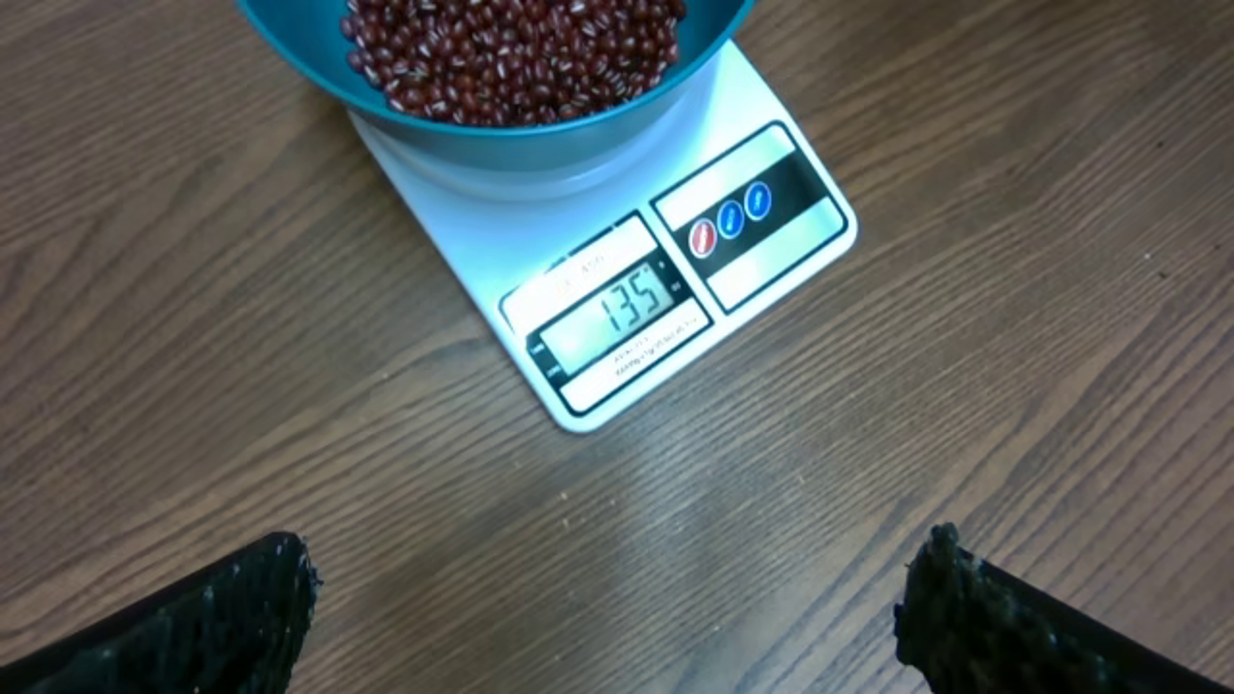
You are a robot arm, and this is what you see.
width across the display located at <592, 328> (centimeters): 2.0
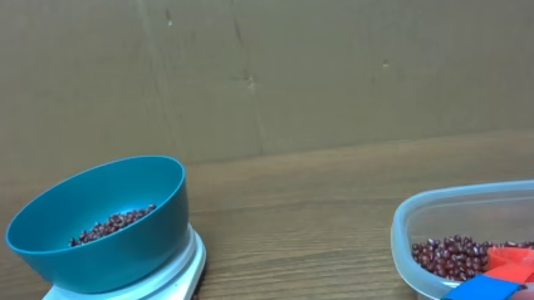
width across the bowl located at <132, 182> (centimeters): 14.0
